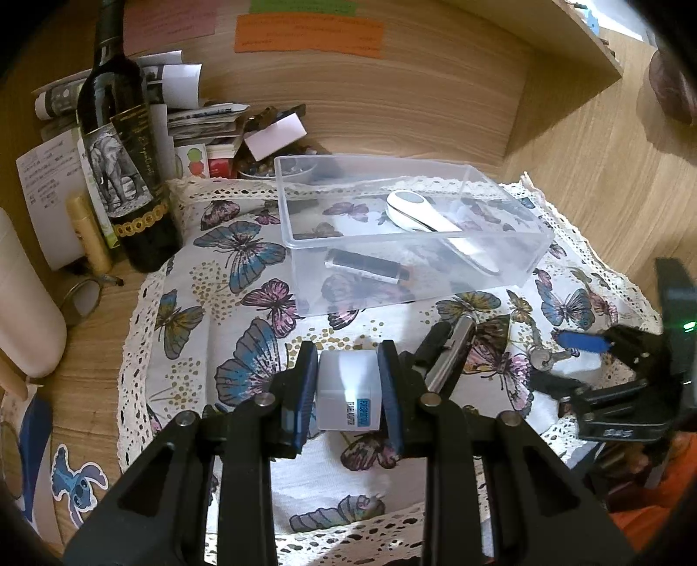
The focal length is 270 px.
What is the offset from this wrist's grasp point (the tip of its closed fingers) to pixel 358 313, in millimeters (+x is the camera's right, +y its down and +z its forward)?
(8, -9, 79)

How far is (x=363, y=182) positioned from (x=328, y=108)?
137 millimetres

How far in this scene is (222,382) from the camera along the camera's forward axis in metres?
0.152

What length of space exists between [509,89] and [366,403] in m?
0.575

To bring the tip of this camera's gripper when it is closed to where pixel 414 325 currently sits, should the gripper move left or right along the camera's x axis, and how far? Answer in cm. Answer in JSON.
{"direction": "right", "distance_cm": 5.3}

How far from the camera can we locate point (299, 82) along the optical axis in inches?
11.58

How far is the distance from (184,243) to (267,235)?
0.092m

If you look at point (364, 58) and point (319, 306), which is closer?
point (319, 306)

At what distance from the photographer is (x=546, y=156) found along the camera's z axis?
354 millimetres

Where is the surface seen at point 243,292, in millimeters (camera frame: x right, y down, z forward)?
(-87, 9, 210)

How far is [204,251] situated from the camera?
0.231 meters

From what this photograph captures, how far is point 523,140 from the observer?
1.300 ft

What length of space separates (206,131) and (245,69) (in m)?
0.139

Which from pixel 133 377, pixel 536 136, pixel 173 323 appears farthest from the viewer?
pixel 536 136

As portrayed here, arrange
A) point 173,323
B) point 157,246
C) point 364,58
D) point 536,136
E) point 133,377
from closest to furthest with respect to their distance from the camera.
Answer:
1. point 133,377
2. point 173,323
3. point 157,246
4. point 364,58
5. point 536,136

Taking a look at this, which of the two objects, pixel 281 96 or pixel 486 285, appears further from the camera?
pixel 281 96

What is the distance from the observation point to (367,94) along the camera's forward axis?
33.1cm

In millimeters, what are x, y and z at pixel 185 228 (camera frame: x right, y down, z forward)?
(-186, -61, 262)

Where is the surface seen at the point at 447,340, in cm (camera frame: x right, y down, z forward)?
(7.4, 4.4, 18.8)

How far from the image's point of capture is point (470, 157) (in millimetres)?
453

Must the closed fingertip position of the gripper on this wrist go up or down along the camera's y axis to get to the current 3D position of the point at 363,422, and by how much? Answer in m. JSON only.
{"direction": "down", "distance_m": 0.024}

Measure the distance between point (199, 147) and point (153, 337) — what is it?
7.57 inches

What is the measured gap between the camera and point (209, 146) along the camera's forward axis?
23.2 centimetres

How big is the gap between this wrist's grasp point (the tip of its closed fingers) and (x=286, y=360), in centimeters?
6.3

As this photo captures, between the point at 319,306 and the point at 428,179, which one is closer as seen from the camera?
the point at 319,306

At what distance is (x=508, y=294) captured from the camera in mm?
247

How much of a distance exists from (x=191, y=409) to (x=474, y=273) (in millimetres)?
243
